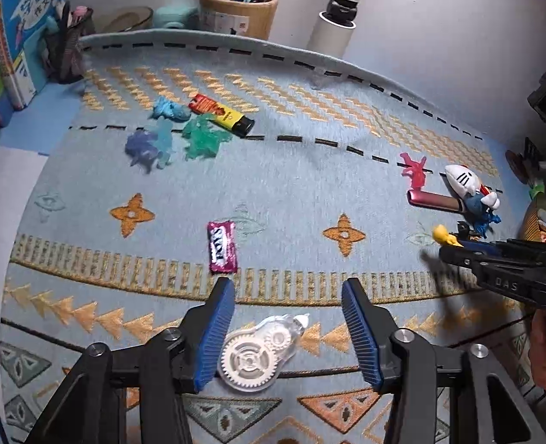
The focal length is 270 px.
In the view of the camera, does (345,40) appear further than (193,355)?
Yes

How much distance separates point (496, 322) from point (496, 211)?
0.189 m

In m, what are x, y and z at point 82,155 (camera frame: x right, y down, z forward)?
(-0.209, -0.070, 0.229)

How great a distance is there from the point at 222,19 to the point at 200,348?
30.4cm

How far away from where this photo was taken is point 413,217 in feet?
0.912

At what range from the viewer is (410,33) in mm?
283

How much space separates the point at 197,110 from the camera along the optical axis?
0.275 metres

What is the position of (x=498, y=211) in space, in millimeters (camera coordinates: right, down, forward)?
(378, -15, 326)

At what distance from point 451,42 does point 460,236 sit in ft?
1.024

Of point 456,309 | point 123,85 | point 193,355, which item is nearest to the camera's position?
point 193,355

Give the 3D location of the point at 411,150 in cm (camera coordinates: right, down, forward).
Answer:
(19.6, -10.2, 32.9)

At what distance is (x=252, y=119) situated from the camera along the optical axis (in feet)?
0.922

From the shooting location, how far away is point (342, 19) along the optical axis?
9.16 inches

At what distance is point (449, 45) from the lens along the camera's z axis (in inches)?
11.06

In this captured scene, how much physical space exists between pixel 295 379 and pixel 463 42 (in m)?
0.511

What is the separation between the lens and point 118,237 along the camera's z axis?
0.678 feet

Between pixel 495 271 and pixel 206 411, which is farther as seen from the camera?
pixel 206 411

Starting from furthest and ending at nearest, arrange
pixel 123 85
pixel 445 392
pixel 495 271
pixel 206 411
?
pixel 123 85 → pixel 445 392 → pixel 206 411 → pixel 495 271

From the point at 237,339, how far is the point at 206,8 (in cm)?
33.1

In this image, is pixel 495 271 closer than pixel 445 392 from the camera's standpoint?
Yes

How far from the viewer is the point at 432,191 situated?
0.303 m

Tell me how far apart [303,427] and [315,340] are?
79mm

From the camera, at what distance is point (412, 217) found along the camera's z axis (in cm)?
27.8
